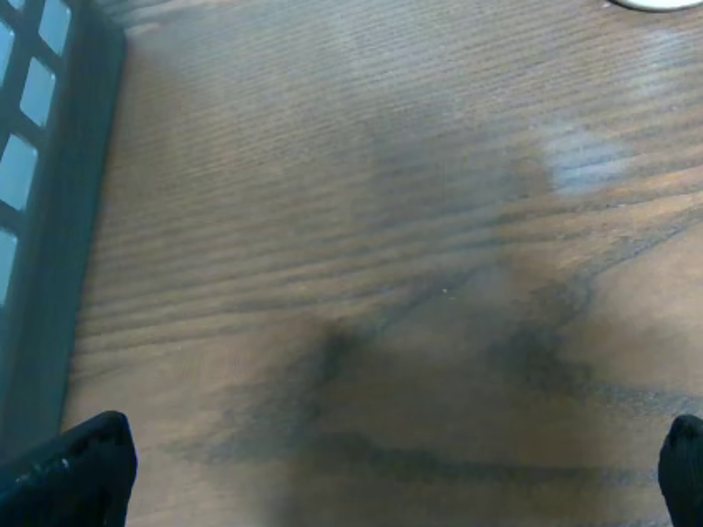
**Please tell me the depth of point (540, 476) as seen from the camera.**
Its depth is about 0.162 metres.

**What distance is point (356, 152) from the camera at?**
It's about 0.224 metres away.

**From the camera, how far is point (303, 205)?**
It's about 0.222 metres away.

**Check if point (632, 233) is closer to camera than point (514, 117). Return a boolean.**
true

**Guess how far point (218, 461) is from the lens.**
The camera is 0.195 metres from point (218, 461).

